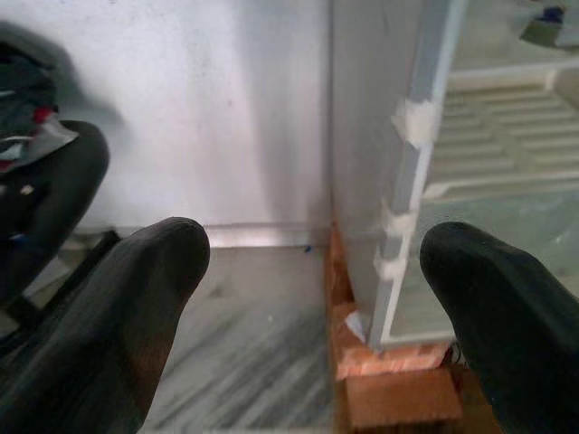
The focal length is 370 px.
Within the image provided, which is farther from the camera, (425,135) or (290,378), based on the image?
(290,378)

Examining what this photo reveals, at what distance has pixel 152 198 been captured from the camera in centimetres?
95.4

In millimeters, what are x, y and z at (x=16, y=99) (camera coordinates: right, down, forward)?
(-439, -187, 584)

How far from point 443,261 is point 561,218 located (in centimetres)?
57.9

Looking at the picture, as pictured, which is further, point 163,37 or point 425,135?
point 163,37

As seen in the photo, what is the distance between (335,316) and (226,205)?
423 mm

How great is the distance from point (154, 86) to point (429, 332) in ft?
2.289

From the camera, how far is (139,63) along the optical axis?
720 millimetres

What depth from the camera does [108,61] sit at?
28.24 inches

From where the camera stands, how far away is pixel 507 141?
542 millimetres

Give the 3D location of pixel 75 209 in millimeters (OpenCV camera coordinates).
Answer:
(-350, -11, 591)

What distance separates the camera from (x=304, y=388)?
0.784m

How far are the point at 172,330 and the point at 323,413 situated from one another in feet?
2.521

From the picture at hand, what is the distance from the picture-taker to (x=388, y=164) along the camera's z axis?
0.384 metres

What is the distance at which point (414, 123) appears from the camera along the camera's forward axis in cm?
30.7

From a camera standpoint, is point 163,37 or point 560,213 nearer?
point 560,213

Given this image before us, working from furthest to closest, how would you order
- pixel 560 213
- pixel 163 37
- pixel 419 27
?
1. pixel 163 37
2. pixel 560 213
3. pixel 419 27

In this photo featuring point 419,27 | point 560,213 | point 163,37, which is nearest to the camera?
point 419,27

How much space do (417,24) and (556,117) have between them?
446 mm

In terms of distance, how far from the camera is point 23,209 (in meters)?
0.519

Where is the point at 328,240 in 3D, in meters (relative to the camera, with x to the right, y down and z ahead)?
(0.102, 0.070, 1.039)

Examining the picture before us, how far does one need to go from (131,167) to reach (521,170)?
80.3cm

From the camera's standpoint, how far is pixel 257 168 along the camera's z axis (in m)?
0.889
